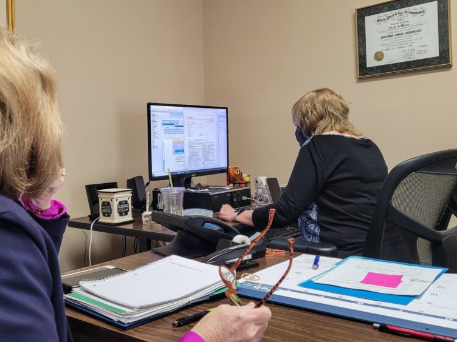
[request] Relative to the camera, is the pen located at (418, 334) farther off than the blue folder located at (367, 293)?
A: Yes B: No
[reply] B
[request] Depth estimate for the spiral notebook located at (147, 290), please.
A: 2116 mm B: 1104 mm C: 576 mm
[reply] B
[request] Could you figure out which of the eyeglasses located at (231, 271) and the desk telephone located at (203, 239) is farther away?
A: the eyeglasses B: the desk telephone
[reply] B
